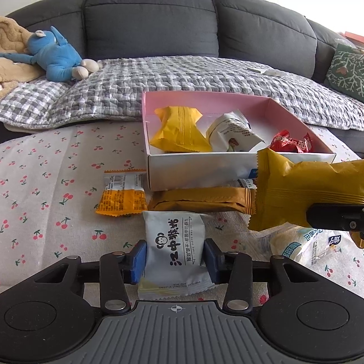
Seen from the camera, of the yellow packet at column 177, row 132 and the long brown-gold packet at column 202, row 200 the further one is the yellow packet.
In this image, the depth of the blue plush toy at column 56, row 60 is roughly 481 mm.
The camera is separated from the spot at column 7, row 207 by 187 mm.
